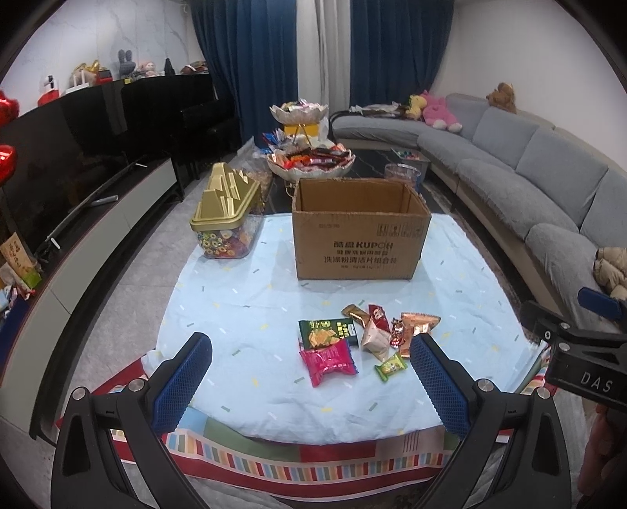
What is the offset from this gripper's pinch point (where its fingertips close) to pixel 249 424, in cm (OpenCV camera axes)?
(-8.4, 18.2, 14.1)

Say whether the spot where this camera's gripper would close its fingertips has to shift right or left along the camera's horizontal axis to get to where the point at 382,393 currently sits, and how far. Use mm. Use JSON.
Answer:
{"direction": "right", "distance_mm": 102}

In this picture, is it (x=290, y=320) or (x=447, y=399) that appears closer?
(x=447, y=399)

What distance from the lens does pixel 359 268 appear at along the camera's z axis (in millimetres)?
443

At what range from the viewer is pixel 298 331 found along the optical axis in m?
0.388

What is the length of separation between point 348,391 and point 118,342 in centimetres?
106.2

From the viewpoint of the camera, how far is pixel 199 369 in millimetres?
92

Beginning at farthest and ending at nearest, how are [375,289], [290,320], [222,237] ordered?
[222,237]
[375,289]
[290,320]

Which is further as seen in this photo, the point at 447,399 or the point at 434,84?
the point at 434,84

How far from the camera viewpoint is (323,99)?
7.224 ft

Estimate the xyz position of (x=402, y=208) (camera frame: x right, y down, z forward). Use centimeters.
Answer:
(20.3, -12.8, 49.9)

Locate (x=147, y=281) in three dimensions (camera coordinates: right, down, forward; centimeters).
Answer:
(-87.6, 8.1, 107.5)

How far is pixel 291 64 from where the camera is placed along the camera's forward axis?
74.63 inches

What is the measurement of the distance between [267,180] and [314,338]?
639mm

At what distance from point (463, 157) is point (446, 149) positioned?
0.197 meters

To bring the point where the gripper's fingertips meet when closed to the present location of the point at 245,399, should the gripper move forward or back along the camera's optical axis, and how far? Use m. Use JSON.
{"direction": "forward", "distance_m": 0.169}

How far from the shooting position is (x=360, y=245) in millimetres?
405

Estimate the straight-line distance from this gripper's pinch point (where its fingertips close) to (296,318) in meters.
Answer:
0.282

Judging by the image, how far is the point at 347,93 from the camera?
222.5cm

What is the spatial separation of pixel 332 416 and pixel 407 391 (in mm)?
115

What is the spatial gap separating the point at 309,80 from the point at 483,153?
1.893m

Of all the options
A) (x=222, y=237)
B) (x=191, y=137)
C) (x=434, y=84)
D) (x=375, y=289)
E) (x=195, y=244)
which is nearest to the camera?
(x=375, y=289)

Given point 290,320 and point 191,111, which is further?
point 191,111

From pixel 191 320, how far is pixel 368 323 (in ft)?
1.033

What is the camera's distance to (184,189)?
73.54 inches

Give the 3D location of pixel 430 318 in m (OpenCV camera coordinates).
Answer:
(0.191, 0.084, 0.346)

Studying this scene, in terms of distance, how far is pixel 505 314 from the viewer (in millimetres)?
370
